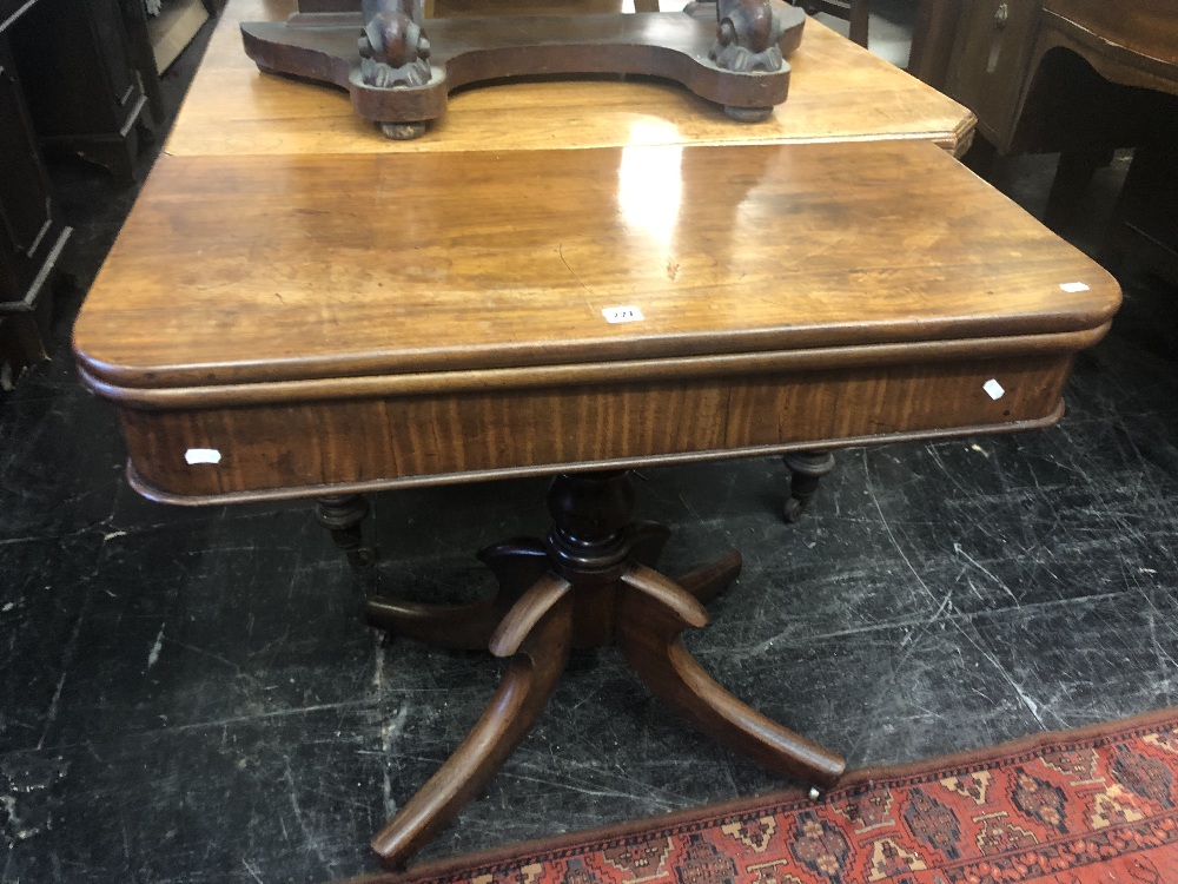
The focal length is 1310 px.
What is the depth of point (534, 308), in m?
1.16
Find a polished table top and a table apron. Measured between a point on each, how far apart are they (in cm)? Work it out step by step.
Polished table top: at (534, 290), depth ≈ 118.0 cm
Table apron: at (573, 423), depth ≈ 118.0 cm
Difference in the image plane ≈ 12.5 cm
Depth difference = 118.0 − 118.0 = 0.0 cm
Distance = √(difference in the image plane² + depth difference²) = √(12.5² + 0.0²) = 12.5 cm
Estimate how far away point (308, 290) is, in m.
1.17
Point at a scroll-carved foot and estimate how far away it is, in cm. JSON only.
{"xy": [497, 721], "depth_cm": 160.3}
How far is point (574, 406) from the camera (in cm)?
117.0
